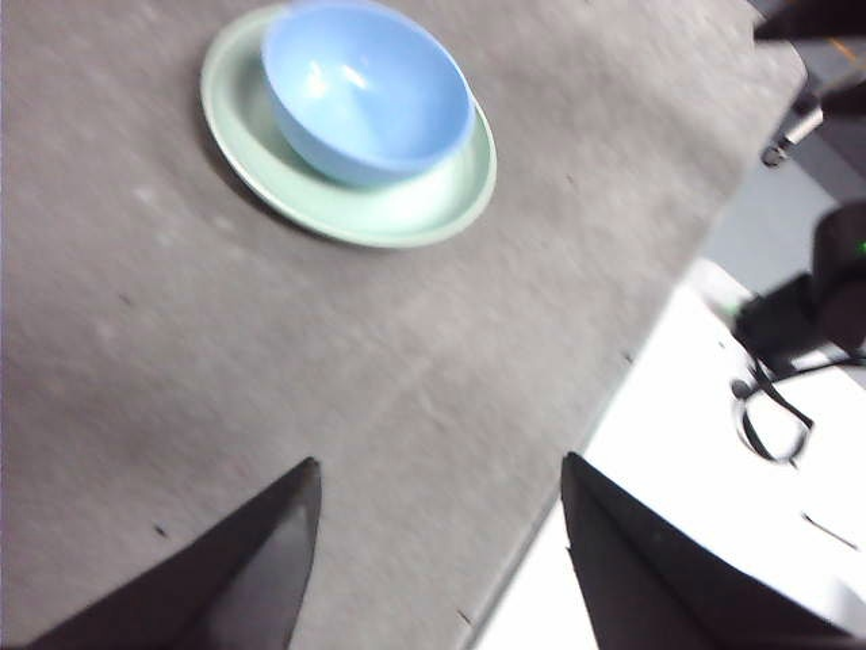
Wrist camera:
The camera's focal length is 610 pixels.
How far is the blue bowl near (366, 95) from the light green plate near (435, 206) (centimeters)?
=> 9.8cm
